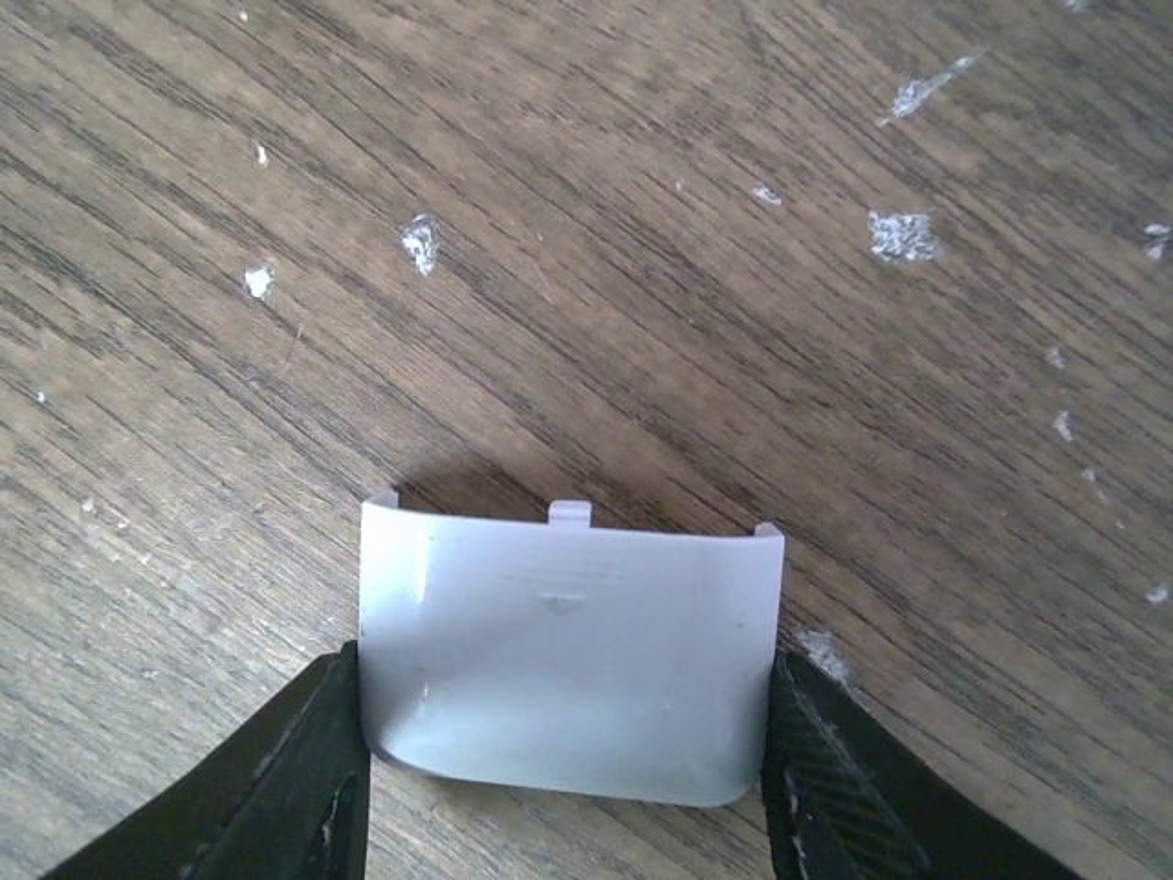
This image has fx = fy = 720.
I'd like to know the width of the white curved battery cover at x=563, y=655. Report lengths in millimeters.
35 mm
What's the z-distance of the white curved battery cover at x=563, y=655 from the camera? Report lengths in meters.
Close to 0.086 m.
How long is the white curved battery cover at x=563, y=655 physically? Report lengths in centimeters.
5.1 cm or so.
